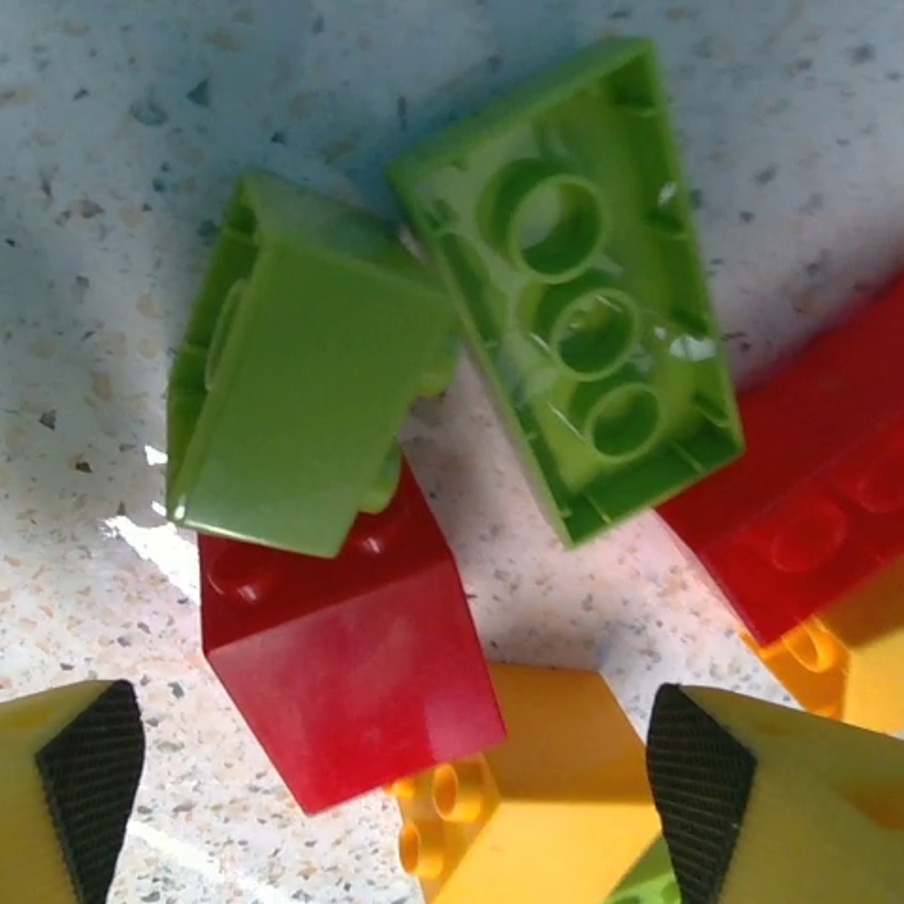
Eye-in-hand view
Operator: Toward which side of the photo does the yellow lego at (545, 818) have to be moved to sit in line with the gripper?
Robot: left
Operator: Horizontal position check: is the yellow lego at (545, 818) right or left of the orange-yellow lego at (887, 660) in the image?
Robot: left
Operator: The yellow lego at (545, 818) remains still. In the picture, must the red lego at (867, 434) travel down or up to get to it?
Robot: down
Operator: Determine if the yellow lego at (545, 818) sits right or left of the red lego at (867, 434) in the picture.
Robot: left
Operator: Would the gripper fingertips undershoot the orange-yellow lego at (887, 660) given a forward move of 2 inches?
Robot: no
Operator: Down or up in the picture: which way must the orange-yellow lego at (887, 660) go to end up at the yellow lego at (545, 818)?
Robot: down
